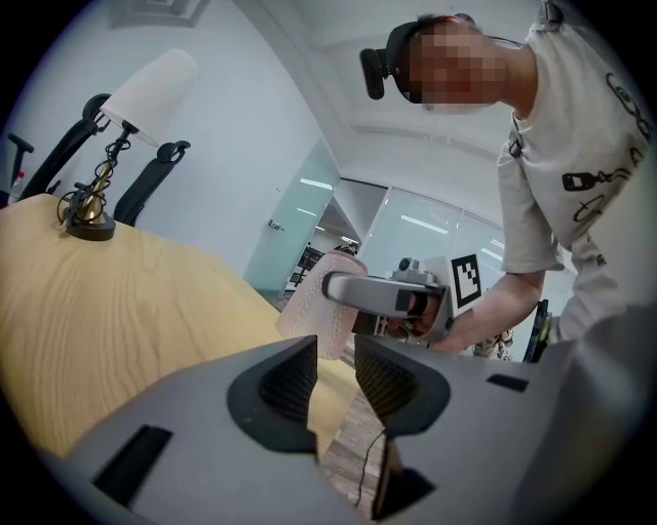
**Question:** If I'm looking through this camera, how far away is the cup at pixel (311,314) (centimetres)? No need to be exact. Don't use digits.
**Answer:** thirteen centimetres

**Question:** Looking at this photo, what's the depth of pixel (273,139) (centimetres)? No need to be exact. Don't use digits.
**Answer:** one hundred thirty-five centimetres

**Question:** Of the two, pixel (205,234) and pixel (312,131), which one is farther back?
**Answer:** pixel (312,131)

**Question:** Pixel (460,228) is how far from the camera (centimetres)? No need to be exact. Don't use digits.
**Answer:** one hundred sixty-six centimetres

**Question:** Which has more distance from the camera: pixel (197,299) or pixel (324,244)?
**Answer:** pixel (324,244)

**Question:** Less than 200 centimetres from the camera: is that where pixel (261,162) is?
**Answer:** yep

